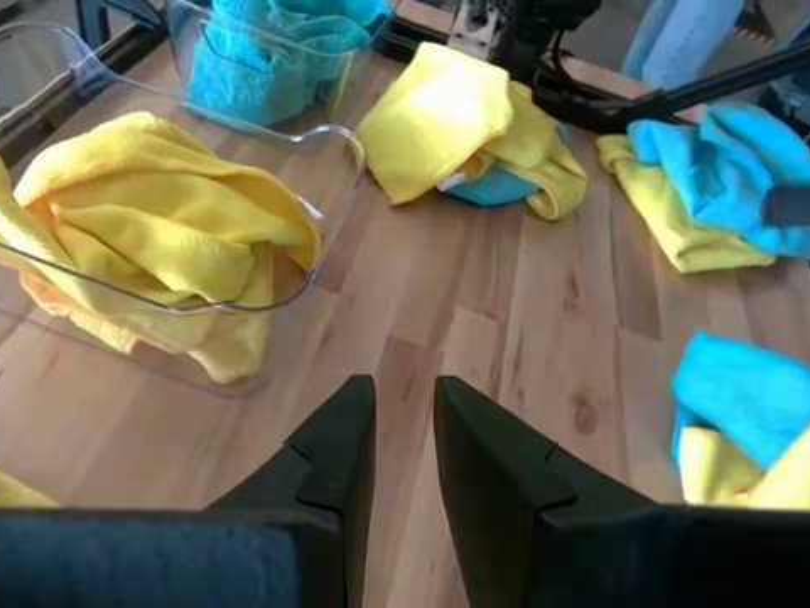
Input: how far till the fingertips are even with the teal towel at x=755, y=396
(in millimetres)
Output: 216 mm more.
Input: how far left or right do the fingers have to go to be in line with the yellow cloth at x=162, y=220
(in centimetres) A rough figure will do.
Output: About 12 cm to the left, I think.
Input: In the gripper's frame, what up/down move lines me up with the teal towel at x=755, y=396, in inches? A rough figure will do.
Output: Move 5 in down.
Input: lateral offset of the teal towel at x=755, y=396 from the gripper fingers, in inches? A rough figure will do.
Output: From here, 10 in to the right.
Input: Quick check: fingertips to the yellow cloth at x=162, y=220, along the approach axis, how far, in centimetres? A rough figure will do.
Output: 22 cm ahead.
